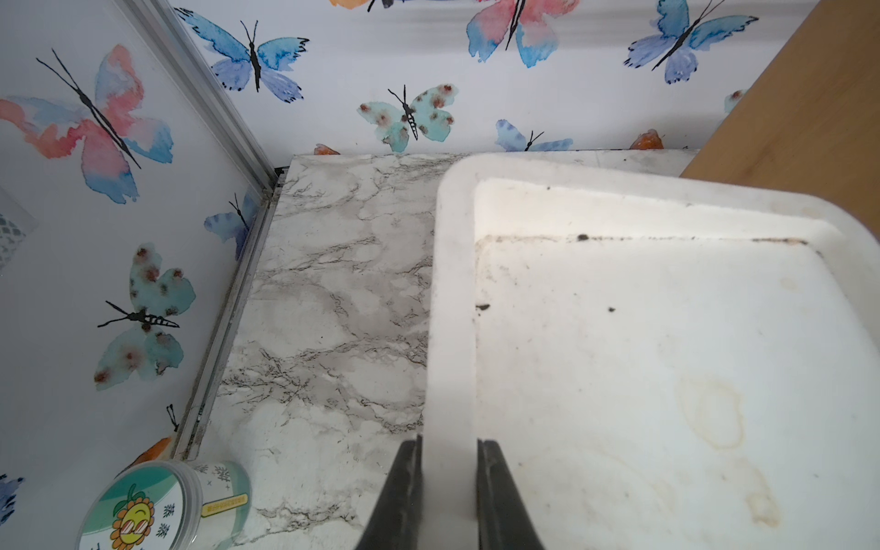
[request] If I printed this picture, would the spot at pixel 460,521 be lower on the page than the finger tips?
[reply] yes
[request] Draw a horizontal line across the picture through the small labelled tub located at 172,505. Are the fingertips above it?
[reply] yes
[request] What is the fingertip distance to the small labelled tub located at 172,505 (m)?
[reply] 0.278 meters
